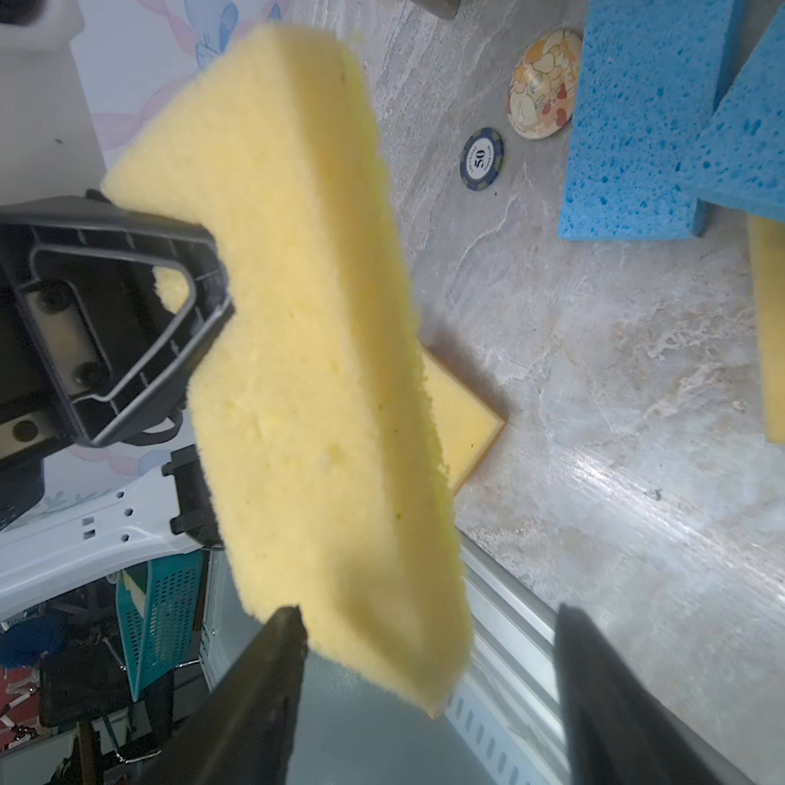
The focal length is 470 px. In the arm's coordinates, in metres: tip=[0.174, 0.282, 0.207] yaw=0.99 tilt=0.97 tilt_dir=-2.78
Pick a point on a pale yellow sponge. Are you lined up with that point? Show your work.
Pale yellow sponge: pixel (255, 159)
Spot straight below the gripper: (429, 630)
Offset right in the image ~ -0.012 m
Offset up in the image ~ 0.086 m
Image right, in the arm's axes = (cos(yaw), sin(yaw)) = (cos(0.99), sin(0.99)) = (0.549, 0.836)
Image up, in the arm's axes = (-sin(yaw), cos(yaw)) = (-0.836, 0.549)
Move = offset right * image right + offset up * image up = -0.012 * (0.549, 0.836) + 0.086 * (-0.836, 0.549) = (-0.078, 0.037) m
Goal = tip + move = (0.174, 0.282) + (-0.078, 0.037) = (0.096, 0.319) m
Distance to move = sqrt((-0.078)**2 + 0.037**2) = 0.086 m
Lined up (within 0.02 m)? 0.086 >= 0.02, so no
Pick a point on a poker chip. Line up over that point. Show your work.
Poker chip: pixel (484, 153)
Spot straight below the gripper: (429, 630)
Offset right in the image ~ -0.147 m (as if seen from straight overhead; perspective puts the point's pixel right of the landing spot)
Offset up in the image ~ 0.201 m
Image right, in the arm's axes = (cos(yaw), sin(yaw)) = (cos(0.99), sin(0.99)) = (0.549, 0.836)
Image up, in the arm's axes = (-sin(yaw), cos(yaw)) = (-0.836, 0.549)
Move = offset right * image right + offset up * image up = -0.147 * (0.549, 0.836) + 0.201 * (-0.836, 0.549) = (-0.249, -0.013) m
Goal = tip + move = (0.174, 0.282) + (-0.249, -0.013) = (-0.075, 0.269) m
Distance to move = sqrt((-0.249)**2 + (-0.013)**2) = 0.249 m
Already lined up (within 0.02 m)? 0.249 >= 0.02, so no
